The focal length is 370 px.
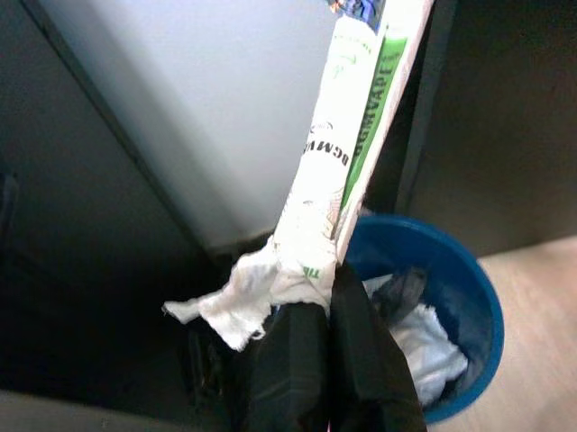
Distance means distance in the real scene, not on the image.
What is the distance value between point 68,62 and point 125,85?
0.126 meters

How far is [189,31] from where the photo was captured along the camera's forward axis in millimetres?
477

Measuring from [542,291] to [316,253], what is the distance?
3.181 ft

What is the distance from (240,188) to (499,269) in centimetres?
65.3

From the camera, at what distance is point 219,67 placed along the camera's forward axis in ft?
1.724

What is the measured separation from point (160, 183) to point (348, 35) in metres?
0.644

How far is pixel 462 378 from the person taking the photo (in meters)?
0.518

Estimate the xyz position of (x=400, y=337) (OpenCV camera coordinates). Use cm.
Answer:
(17.6, 19.4, 58.7)

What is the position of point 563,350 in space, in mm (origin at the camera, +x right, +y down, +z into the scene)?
(568, 280, 760)

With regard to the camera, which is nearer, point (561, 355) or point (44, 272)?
point (44, 272)

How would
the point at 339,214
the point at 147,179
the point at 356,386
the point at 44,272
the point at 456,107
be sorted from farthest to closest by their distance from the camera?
1. the point at 147,179
2. the point at 456,107
3. the point at 44,272
4. the point at 339,214
5. the point at 356,386

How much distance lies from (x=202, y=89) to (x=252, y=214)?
35.3cm

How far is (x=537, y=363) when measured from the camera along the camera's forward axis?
2.470 ft

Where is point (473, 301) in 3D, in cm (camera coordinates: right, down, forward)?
(27.5, 12.7, 55.0)

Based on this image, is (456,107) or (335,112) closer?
(335,112)

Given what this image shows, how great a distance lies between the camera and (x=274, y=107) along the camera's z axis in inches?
23.72

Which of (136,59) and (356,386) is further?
(136,59)

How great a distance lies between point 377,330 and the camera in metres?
0.071

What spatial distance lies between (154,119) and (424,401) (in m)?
0.589

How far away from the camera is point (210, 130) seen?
621 mm

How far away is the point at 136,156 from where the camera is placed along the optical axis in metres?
0.554

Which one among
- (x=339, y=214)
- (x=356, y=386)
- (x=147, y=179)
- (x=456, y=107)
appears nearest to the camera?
(x=356, y=386)

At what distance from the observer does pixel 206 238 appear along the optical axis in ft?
2.894
